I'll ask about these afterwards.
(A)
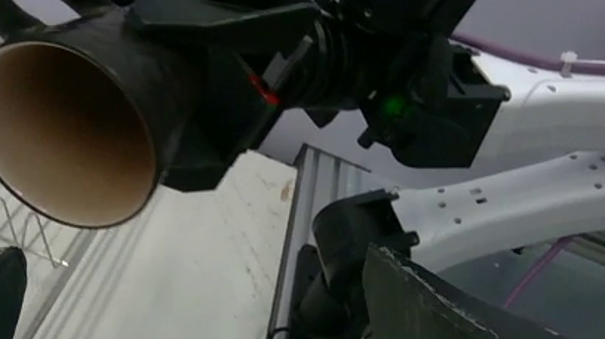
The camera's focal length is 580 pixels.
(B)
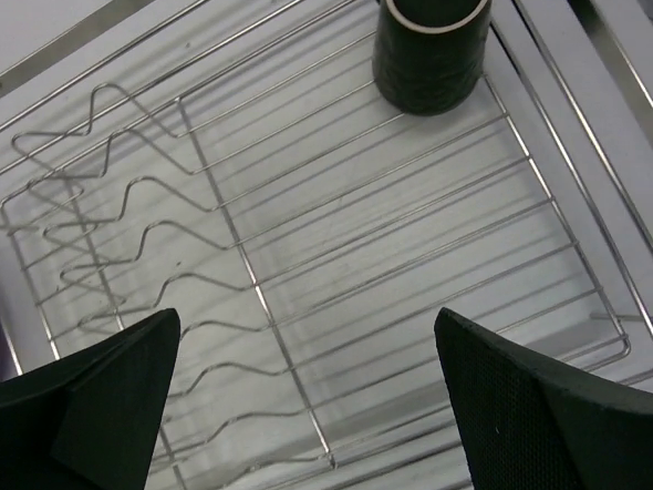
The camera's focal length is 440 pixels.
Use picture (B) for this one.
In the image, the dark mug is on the right.
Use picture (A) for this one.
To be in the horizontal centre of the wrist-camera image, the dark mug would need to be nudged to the right.
